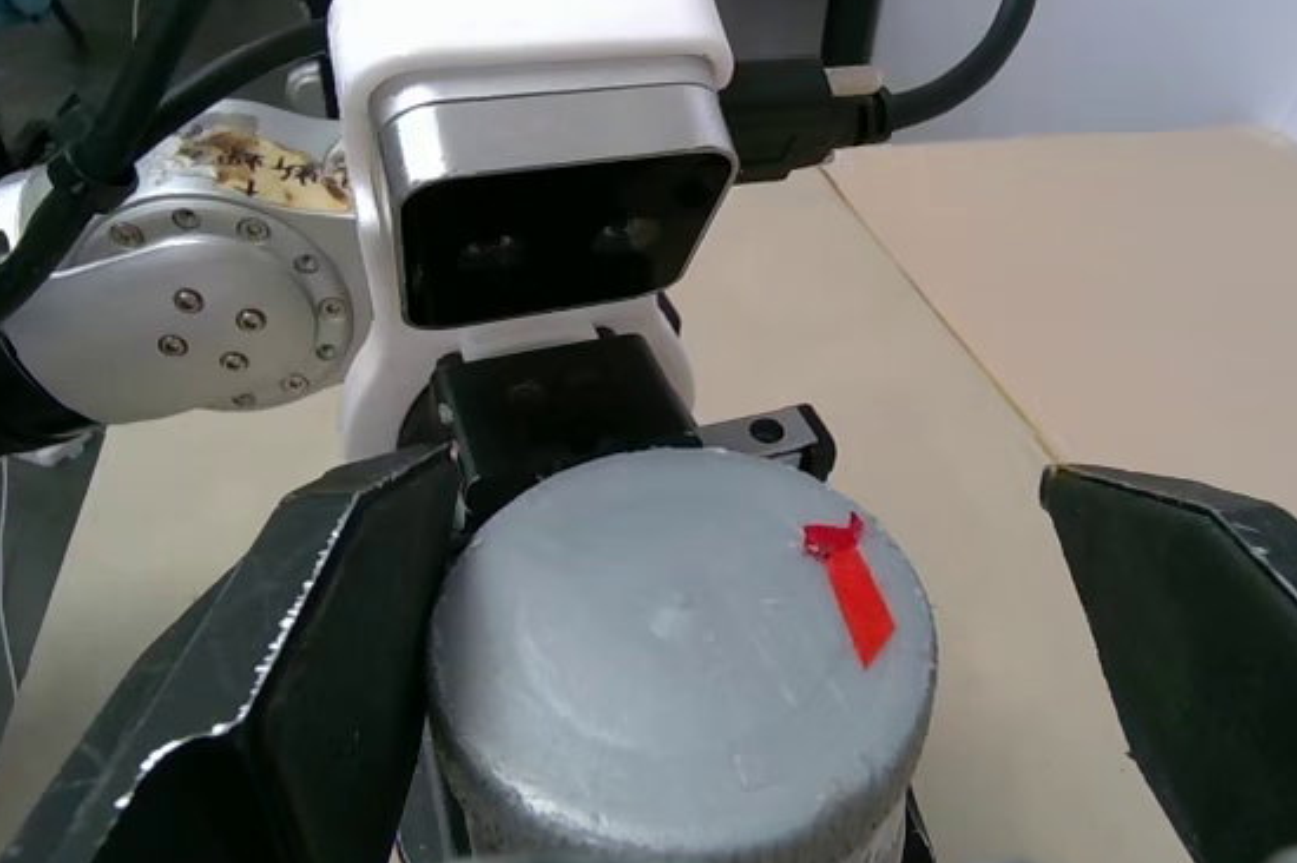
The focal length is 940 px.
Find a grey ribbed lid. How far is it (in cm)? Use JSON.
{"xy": [652, 689], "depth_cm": 7.7}
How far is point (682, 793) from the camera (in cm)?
7.1
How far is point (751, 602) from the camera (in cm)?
8.4
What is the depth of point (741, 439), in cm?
16.1
